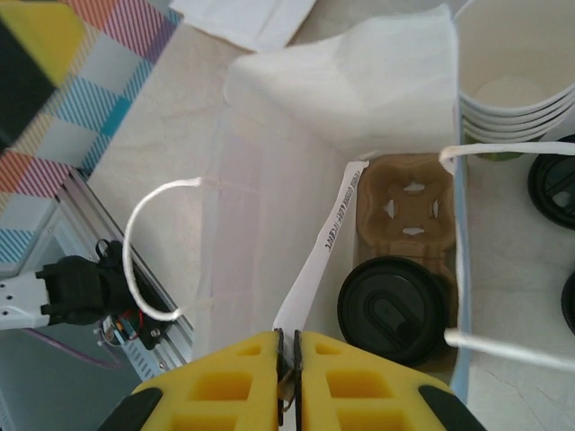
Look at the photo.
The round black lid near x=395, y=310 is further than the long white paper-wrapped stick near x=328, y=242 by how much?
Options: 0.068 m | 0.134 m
0.134 m

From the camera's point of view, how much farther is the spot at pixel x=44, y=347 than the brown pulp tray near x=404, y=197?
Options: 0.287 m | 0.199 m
0.287 m

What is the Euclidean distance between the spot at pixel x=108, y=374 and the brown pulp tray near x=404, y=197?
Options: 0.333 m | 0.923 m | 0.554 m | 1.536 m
0.554 m

